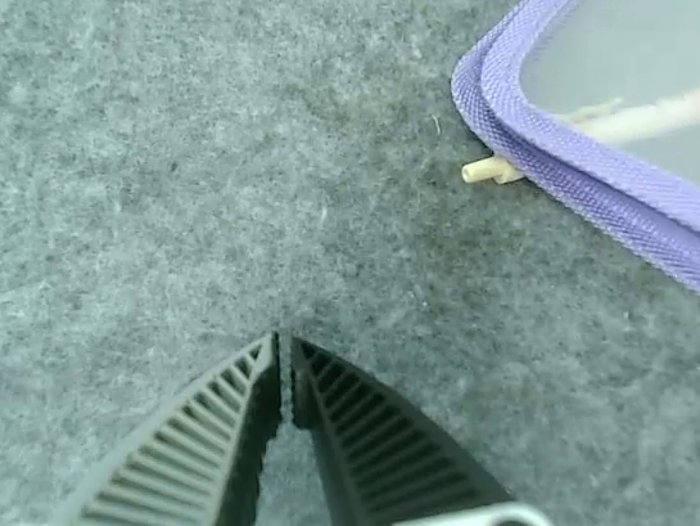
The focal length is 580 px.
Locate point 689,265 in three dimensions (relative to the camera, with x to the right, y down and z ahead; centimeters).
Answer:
(9.4, 0.1, 16.7)

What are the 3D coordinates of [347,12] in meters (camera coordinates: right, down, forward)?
(-0.001, -0.073, 0.170)

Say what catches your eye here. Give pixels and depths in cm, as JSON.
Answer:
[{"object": "beige stick", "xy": [650, 115], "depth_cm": 18.6}]

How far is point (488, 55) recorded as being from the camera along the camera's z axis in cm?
16.9

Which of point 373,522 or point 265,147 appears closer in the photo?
point 373,522

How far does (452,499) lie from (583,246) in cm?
11.0

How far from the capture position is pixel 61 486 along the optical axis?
127 mm

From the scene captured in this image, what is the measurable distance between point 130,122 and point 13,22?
4.0cm

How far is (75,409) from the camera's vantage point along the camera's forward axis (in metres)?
0.13

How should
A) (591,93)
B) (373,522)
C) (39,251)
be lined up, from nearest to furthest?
1. (373,522)
2. (39,251)
3. (591,93)

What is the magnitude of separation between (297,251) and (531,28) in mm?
99

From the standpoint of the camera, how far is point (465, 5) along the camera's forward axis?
18.0 centimetres

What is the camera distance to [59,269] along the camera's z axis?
0.14m

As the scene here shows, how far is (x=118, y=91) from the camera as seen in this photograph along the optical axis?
0.490 ft

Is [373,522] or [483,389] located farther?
[483,389]

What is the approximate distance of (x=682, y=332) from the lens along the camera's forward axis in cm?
17.3

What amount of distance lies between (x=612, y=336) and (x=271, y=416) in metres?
0.10

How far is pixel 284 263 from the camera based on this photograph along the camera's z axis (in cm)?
15.0
